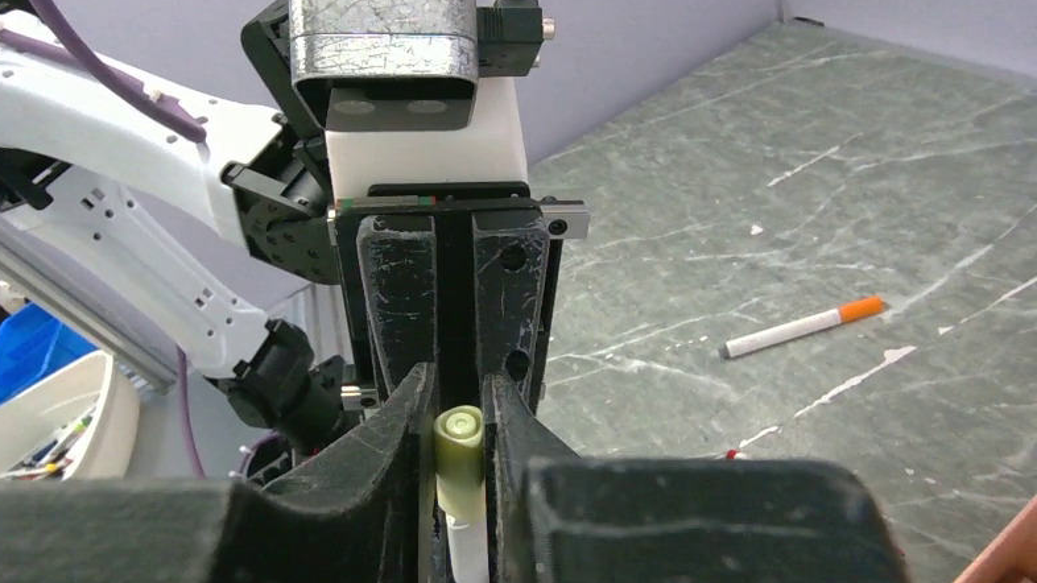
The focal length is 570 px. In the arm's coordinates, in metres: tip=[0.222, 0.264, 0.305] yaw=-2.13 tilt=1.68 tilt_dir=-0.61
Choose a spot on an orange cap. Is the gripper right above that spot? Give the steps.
Orange cap: pixel (862, 309)
Where the gripper would land: below the picture
Offset right in the picture ≈ 0.193 m
Offset up in the picture ≈ 0.223 m
Picture right, in the arm's axes = (cos(yaw), sin(yaw)) = (cos(-2.13), sin(-2.13)) = (-0.531, -0.848)
Picture up, in the arm's axes = (-sin(yaw), cos(yaw)) = (0.848, -0.531)
Move = offset right * picture right + offset up * picture up = 0.193 * (-0.531, -0.848) + 0.223 * (0.848, -0.531) = (0.087, -0.282) m
New position = tip + move = (0.222, 0.264) + (0.087, -0.282) = (0.309, -0.018) m
Length of the move = sqrt(0.087^2 + (-0.282)^2) = 0.295 m
Lined up (within 0.02 m)? 0.295 >= 0.02, so no
